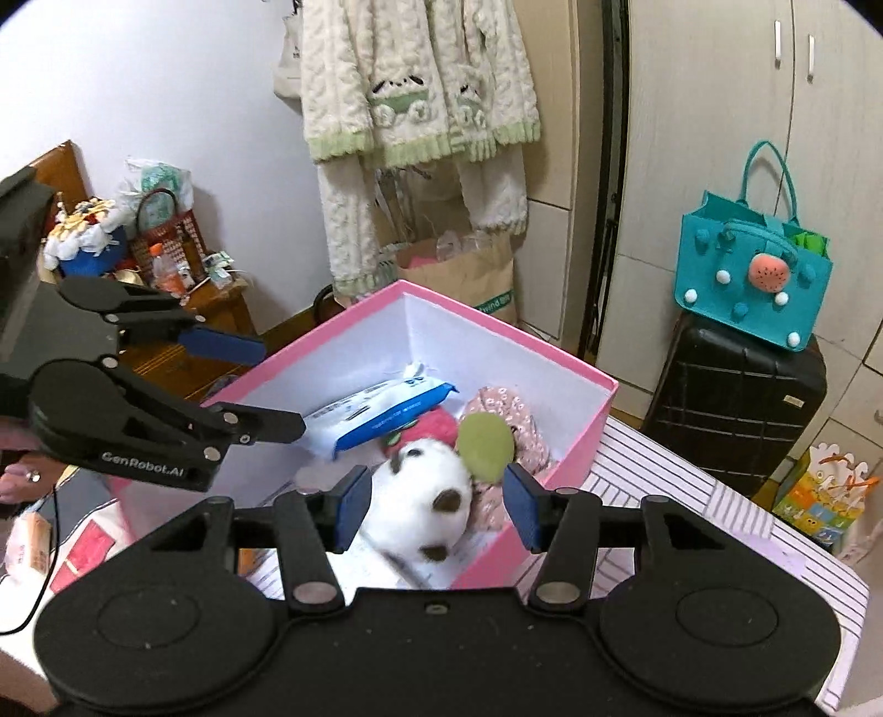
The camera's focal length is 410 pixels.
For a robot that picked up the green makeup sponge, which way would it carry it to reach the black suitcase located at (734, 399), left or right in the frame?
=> right
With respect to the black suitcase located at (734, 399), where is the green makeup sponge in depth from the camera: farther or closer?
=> closer
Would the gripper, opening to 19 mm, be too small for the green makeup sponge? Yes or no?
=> yes
